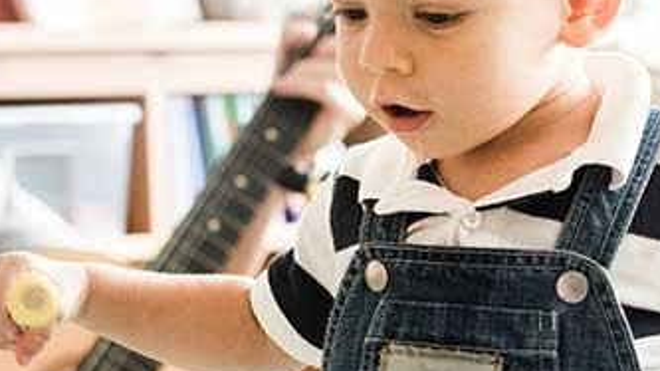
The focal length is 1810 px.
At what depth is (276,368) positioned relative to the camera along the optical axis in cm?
103

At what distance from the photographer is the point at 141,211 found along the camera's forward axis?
7.36ft

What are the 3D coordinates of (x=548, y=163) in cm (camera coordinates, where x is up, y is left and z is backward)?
(1, -11, -92)

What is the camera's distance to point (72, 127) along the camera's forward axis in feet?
7.17

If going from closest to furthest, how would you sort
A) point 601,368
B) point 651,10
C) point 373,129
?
point 601,368, point 373,129, point 651,10

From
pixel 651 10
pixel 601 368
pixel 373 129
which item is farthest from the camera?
pixel 651 10

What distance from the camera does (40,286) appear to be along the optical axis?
899 mm

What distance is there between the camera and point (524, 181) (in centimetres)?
91

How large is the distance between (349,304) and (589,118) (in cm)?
16

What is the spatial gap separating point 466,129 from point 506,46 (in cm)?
5

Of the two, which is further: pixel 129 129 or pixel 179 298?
pixel 129 129

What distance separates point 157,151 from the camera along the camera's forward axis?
222 centimetres

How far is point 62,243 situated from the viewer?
206 cm

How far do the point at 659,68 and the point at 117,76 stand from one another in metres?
0.66

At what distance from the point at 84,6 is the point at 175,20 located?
0.12 meters

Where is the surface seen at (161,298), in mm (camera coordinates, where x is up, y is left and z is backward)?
(-63, 94, -1011)

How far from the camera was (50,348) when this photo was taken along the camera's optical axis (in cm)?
185

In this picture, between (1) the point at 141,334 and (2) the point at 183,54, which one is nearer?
(1) the point at 141,334

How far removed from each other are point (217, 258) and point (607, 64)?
85cm

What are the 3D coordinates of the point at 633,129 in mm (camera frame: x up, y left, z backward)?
(28, -152, -908)

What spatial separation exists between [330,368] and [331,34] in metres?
0.94

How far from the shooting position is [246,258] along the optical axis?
186 cm

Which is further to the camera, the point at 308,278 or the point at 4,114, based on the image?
the point at 4,114
